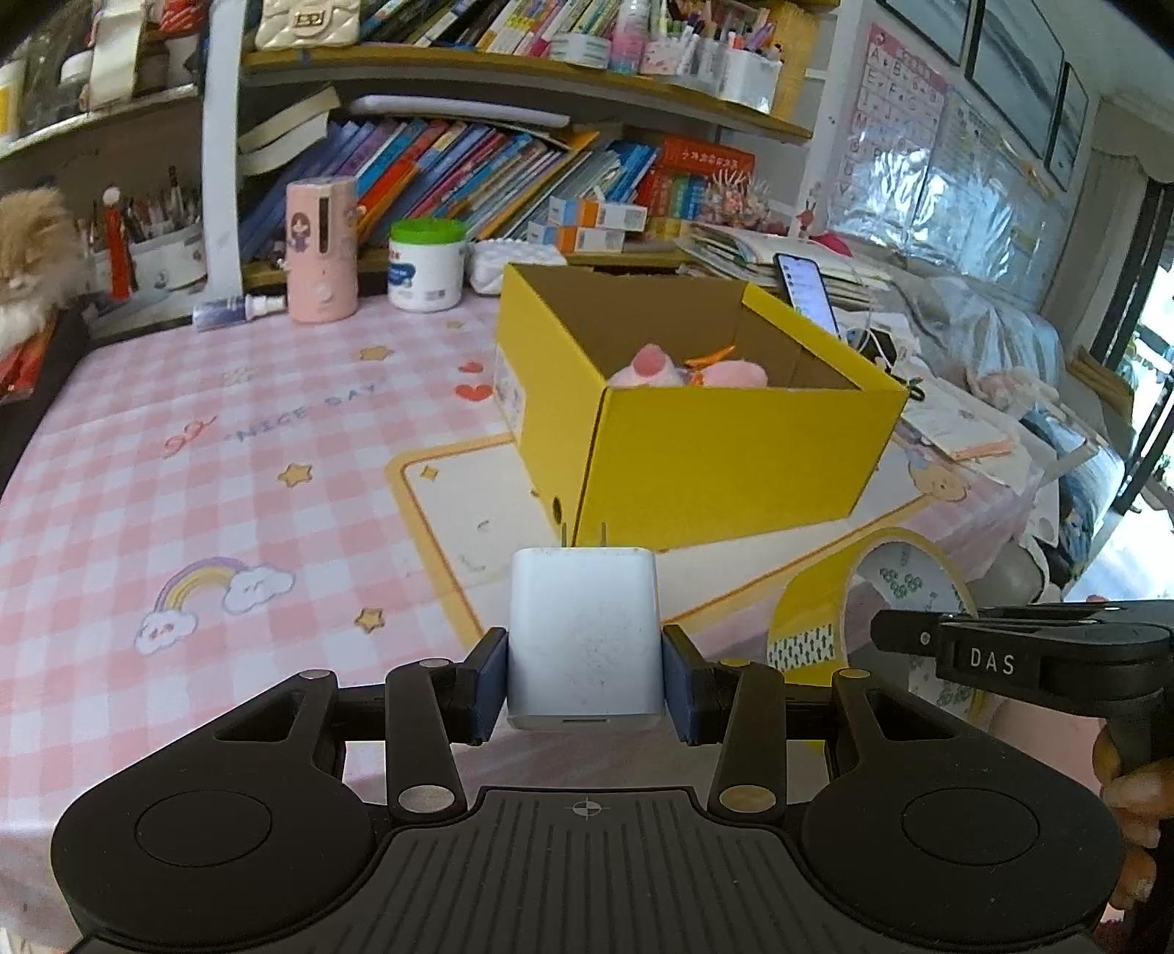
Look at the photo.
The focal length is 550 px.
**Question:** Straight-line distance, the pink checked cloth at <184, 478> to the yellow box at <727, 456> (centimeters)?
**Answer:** approx 38.2 cm

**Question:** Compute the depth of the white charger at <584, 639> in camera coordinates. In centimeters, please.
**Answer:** The white charger at <584, 639> sits about 13.8 cm away.

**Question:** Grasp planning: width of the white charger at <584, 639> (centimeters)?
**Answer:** roughly 3.9 cm

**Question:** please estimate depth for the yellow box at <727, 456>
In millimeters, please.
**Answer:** The camera is 313 mm from the yellow box at <727, 456>.

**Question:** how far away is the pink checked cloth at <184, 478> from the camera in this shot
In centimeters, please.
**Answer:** About 32.8 cm from the camera.

